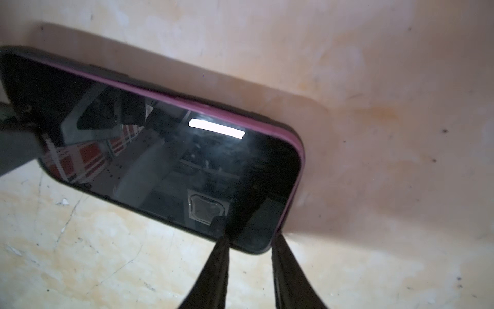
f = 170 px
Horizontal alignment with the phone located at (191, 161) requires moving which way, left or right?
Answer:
Left.
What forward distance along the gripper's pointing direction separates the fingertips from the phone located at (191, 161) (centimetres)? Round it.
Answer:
1 centimetre.
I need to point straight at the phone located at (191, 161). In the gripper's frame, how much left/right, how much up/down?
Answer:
Move 2.7 cm to the left and 4.5 cm up.
